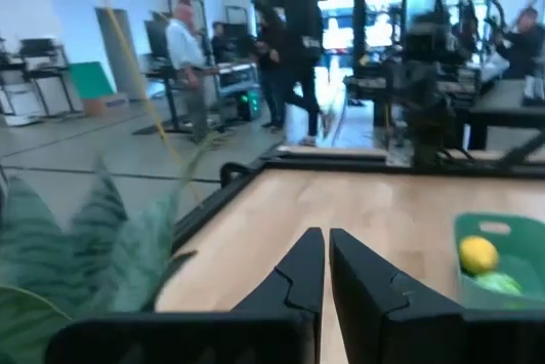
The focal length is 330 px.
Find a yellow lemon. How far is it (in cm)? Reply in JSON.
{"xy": [477, 252], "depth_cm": 37.8}
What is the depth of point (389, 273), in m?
0.073
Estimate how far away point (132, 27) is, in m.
4.577
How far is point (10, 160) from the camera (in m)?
3.750
